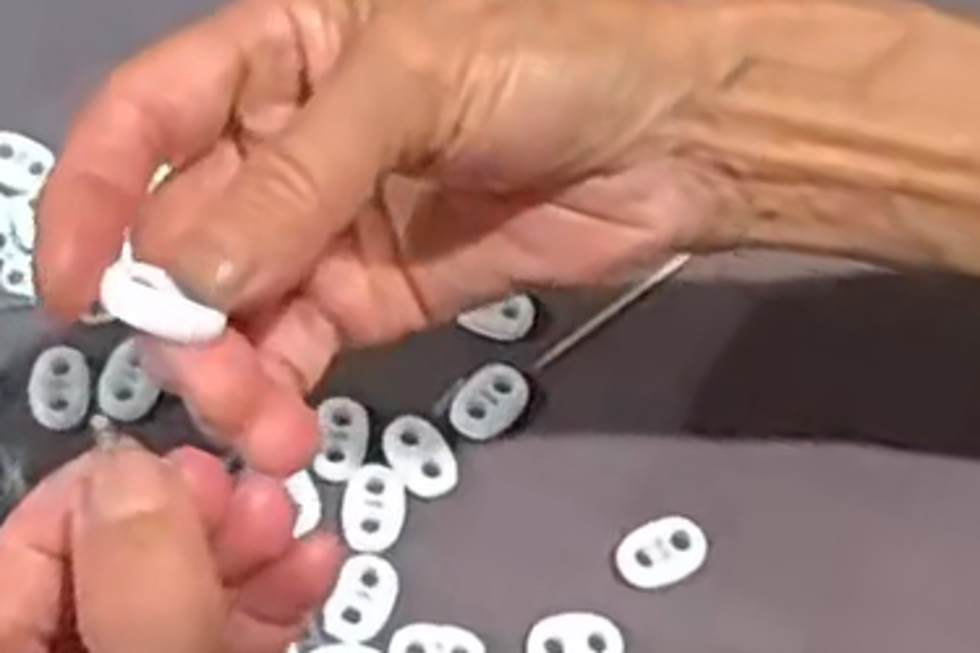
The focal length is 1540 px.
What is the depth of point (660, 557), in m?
0.379
